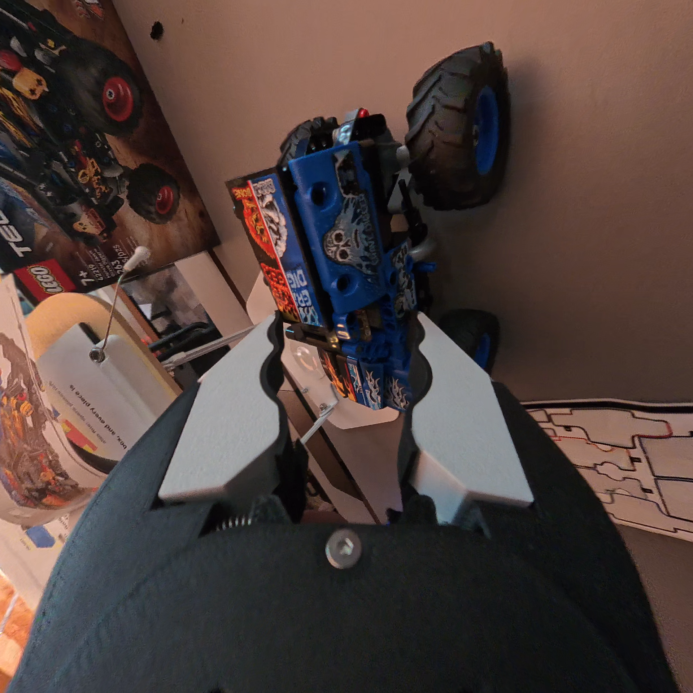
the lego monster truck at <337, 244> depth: 4.3in
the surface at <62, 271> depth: 10.6in
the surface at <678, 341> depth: 5.4in
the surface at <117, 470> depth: 2.6in
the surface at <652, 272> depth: 5.1in
